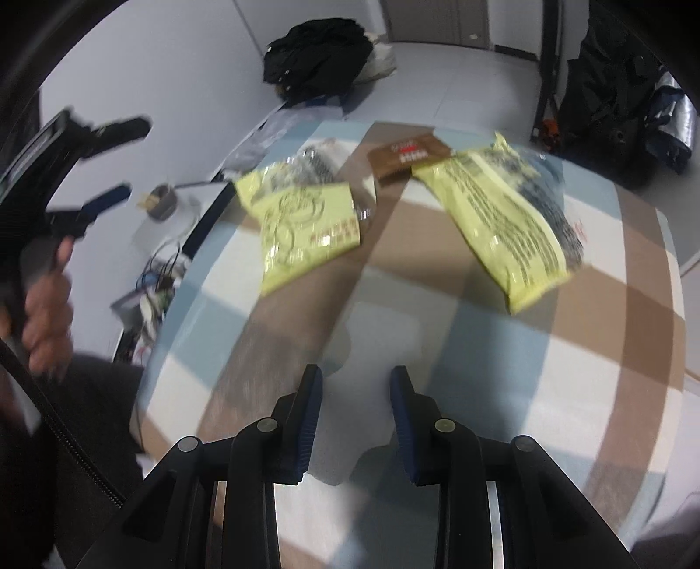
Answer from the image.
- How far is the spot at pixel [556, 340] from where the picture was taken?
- 12.8 centimeters
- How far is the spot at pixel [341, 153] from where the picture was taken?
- 21.9 centimeters
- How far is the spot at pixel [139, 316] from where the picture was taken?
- 60.1 centimeters
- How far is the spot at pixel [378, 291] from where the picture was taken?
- 16.4 centimeters
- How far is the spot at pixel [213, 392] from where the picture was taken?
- 16.3 centimeters
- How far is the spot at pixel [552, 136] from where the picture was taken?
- 61.2 centimeters
